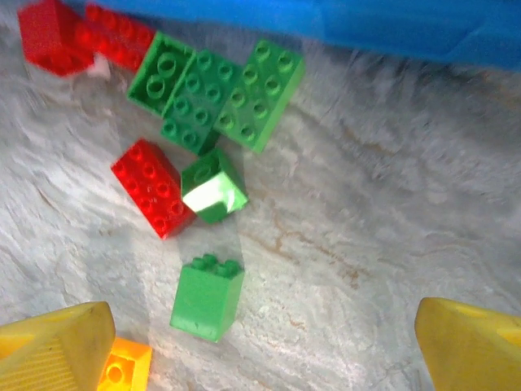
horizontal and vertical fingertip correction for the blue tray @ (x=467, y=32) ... right: 9 centimetres and up: 8 centimetres
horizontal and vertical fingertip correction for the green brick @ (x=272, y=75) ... right: 1 centimetre and up: 6 centimetres
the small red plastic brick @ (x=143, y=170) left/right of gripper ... left
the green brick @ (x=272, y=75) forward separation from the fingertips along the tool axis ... 14 centimetres
